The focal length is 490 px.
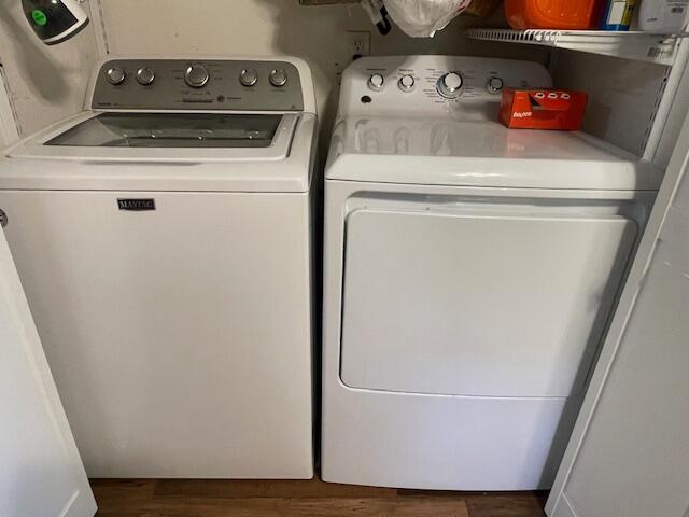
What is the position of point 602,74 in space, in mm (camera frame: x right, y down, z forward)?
(637, -453, 1210)

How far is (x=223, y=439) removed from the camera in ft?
4.27

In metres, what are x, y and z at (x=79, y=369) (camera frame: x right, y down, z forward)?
(-0.63, 0.27, 1.17)

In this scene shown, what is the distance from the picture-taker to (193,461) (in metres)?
1.34

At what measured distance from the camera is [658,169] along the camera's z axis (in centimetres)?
95

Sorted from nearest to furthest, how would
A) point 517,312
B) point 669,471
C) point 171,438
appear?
point 669,471 < point 517,312 < point 171,438

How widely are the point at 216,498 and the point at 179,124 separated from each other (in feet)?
3.45

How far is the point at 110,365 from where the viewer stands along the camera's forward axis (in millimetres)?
1163

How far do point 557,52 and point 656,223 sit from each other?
84 centimetres

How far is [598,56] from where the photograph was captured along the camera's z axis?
1233 millimetres

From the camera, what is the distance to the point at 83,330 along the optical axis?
1.11 meters

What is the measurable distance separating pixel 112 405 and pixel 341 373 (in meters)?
0.58

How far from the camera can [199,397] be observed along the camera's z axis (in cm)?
123

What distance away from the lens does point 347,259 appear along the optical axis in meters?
1.03

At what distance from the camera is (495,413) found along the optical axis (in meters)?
1.22

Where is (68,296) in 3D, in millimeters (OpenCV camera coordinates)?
(-601, 83, 1066)

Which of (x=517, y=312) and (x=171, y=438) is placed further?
(x=171, y=438)

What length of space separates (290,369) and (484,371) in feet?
1.52

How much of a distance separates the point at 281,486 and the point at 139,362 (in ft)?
1.85

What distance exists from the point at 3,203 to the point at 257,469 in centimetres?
91

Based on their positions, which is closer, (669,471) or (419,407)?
(669,471)

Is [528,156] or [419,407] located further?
[419,407]

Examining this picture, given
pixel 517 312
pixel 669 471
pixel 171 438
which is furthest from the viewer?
pixel 171 438
